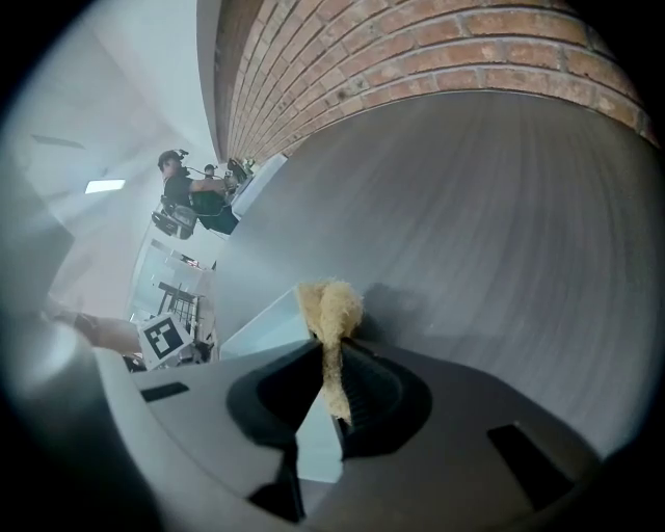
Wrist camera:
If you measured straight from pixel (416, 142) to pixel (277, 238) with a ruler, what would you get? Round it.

My estimate is 0.31 m.

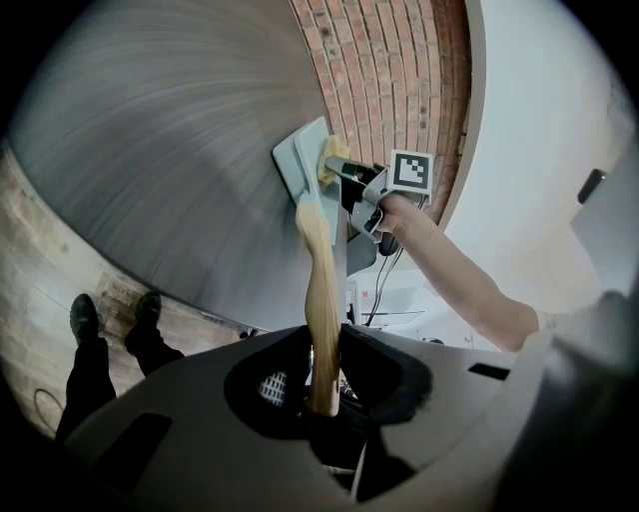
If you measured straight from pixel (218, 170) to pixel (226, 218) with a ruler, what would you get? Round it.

My estimate is 0.03 m.

